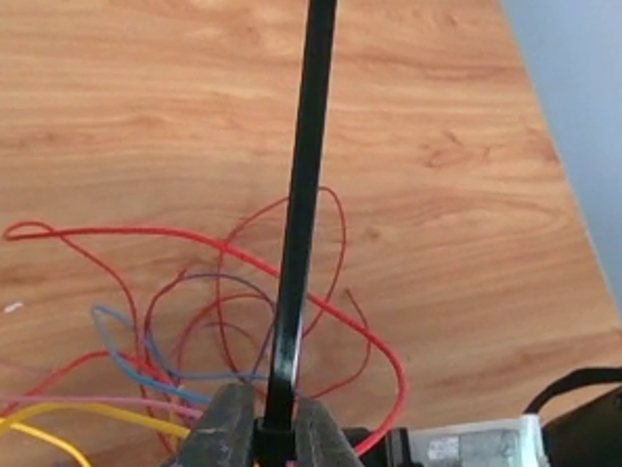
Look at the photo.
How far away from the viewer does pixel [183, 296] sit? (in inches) Looks like 17.9 in.
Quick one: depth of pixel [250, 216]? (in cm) Approximately 50.7 cm.
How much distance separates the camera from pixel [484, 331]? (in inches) Its depth is about 23.7 in.
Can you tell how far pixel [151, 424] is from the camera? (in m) It's roughly 0.413 m from the lens.
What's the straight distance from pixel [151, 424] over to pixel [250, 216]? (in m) Close to 0.150 m.
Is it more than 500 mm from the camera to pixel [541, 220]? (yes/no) yes
